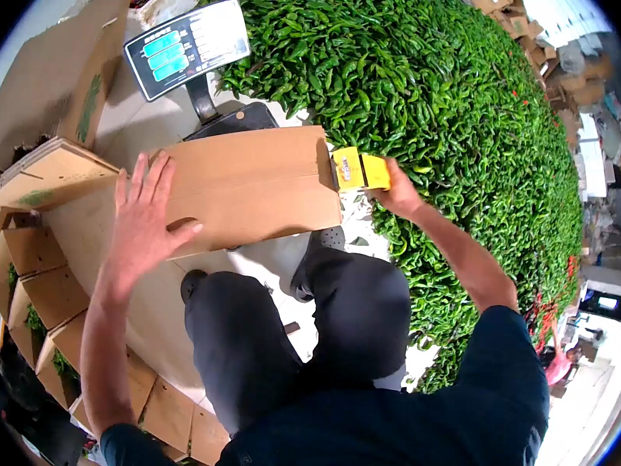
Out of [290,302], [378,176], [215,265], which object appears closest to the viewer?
[378,176]

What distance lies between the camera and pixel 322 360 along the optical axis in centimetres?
30.8

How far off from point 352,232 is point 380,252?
0.13m

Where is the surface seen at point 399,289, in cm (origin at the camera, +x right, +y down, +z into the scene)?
(11.2, 7.1, 27.9)

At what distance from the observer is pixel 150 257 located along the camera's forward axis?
10.39 inches

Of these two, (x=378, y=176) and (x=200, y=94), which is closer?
(x=378, y=176)

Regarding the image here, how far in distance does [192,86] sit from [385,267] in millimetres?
609

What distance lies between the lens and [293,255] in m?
0.74

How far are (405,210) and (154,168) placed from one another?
43.8 cm

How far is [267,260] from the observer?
72.0 cm

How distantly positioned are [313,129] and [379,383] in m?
0.42

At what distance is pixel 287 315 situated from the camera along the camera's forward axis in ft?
2.44

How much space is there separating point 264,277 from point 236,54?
0.61 metres

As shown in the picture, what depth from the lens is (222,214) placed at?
323mm

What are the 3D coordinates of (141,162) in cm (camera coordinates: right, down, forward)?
(-24.6, -10.3, 27.1)

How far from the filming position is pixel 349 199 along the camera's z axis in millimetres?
774

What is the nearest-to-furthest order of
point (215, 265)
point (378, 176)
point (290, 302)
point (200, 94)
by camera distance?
point (378, 176)
point (200, 94)
point (215, 265)
point (290, 302)

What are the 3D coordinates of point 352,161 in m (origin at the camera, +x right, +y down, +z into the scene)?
(0.061, -0.106, 0.338)

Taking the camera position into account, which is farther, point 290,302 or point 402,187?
point 290,302

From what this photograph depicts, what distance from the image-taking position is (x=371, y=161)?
38.8 cm

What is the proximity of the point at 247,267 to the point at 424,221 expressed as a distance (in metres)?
0.51

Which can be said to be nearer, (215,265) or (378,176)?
(378,176)

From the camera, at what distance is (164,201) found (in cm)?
28.6
